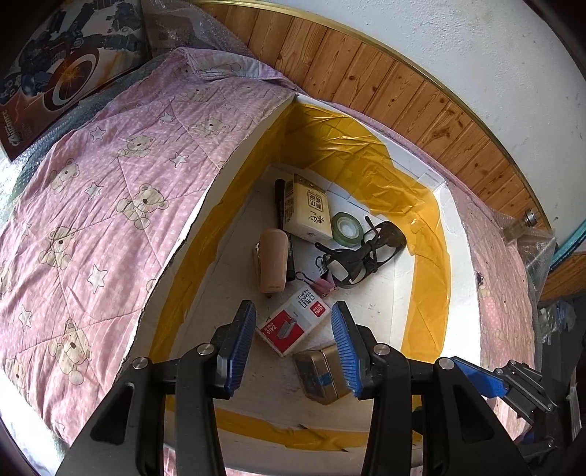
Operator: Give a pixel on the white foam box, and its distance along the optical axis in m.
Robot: (462, 278), 0.171 m
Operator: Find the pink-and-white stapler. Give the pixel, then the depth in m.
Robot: Pink-and-white stapler not visible.
